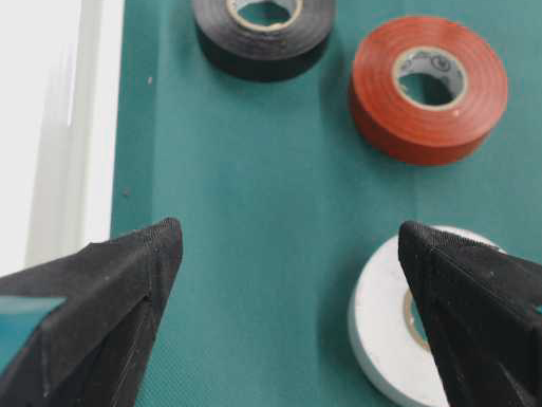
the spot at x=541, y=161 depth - 32.7 centimeters
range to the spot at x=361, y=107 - 31.1 centimeters
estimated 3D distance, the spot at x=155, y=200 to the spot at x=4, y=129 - 7.9 centimeters
